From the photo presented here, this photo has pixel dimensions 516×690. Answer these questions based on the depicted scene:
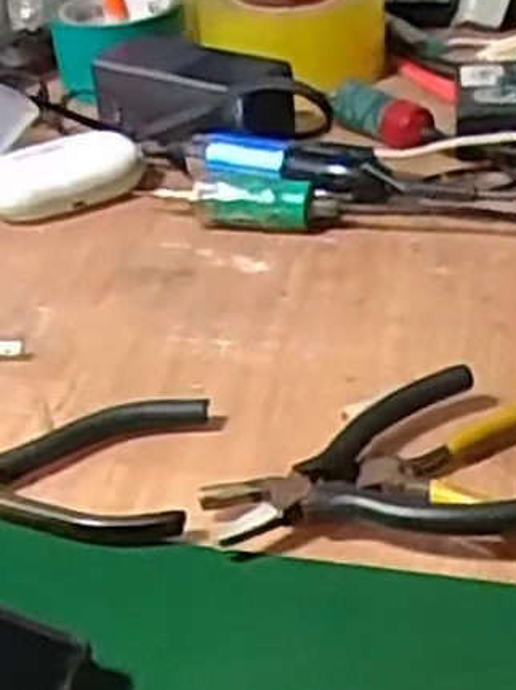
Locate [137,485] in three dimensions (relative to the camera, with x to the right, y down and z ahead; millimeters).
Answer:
(-49, 56, 453)

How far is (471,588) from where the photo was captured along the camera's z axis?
1.283 feet

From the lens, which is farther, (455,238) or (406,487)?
(455,238)

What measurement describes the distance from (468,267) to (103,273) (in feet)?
0.608

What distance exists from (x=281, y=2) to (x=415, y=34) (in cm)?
11.8

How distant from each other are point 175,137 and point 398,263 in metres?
0.180

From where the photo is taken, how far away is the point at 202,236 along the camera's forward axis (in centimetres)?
63.3

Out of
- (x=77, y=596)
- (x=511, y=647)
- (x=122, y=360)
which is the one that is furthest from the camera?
(x=122, y=360)

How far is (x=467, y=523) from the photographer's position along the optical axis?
0.397 m

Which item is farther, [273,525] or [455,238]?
[455,238]

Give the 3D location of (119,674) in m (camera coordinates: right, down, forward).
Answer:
(-0.046, 0.110, 0.370)

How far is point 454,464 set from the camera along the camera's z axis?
0.444m

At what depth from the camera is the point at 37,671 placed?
0.343 m

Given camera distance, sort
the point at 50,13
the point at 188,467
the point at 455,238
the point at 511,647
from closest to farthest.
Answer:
1. the point at 511,647
2. the point at 188,467
3. the point at 455,238
4. the point at 50,13

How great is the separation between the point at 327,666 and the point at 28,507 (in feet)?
0.456

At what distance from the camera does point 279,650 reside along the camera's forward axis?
37.3 cm

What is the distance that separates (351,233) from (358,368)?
0.414 feet

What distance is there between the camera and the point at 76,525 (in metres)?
0.424

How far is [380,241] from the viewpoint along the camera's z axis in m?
0.606

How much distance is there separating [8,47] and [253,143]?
28.0cm

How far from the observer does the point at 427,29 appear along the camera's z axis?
0.853 meters

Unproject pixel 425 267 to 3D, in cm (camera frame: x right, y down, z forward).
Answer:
(8.2, -3.7, 57.1)
